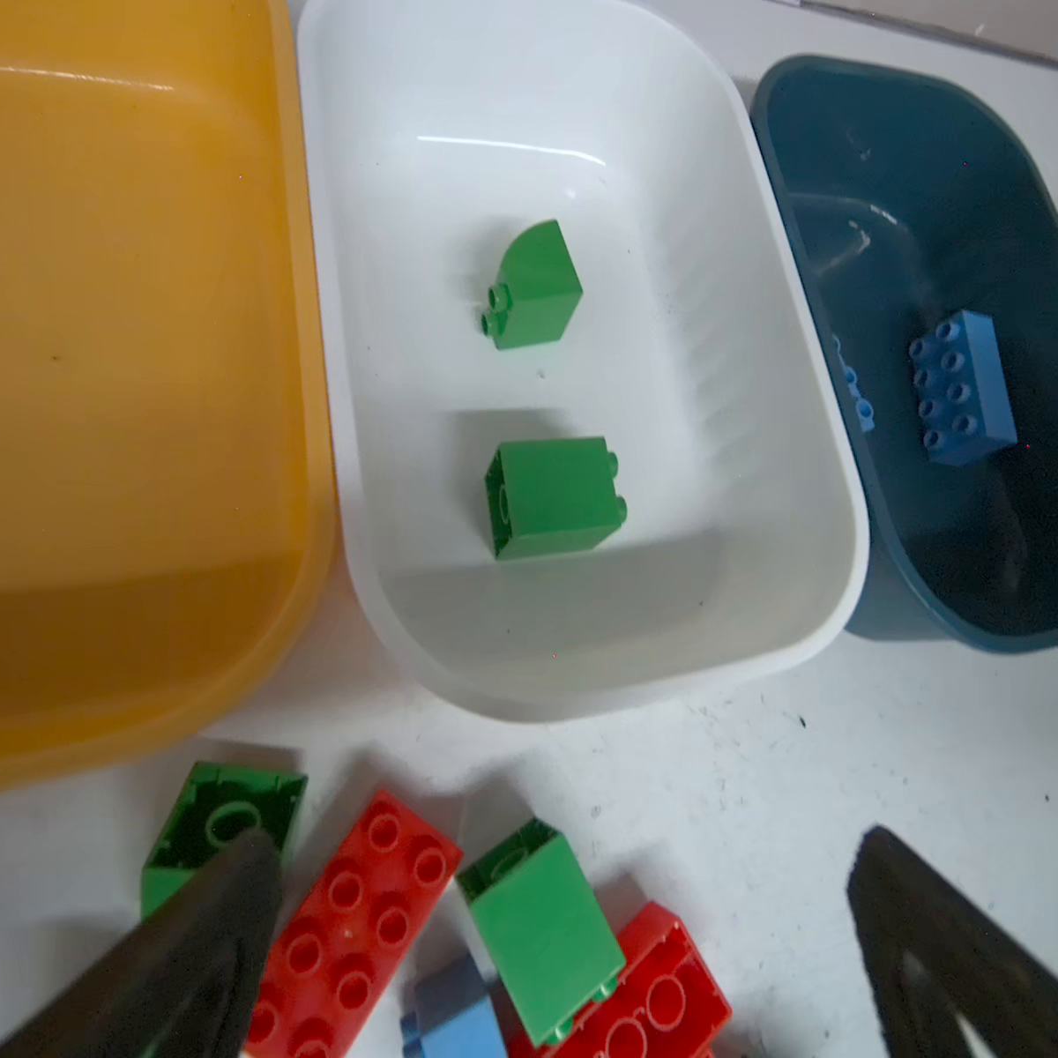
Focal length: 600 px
Q1. Looking at the blue brick near <955, 358>, would the yellow tub near <26, 487> have to come closer to the camera or go farther from it to end up there?
A1. farther

Q2. Does the yellow tub near <26, 487> have to shift right or left so it's in the horizontal middle of the photo?
A2. right

Q3. Does the yellow tub near <26, 487> appear to the left or to the right of the green brick near <538, 916> in the frame?
A3. left

Q4. left or right: which way does the blue brick near <955, 358> go to reach the white tub near <490, 115>?
A4. left

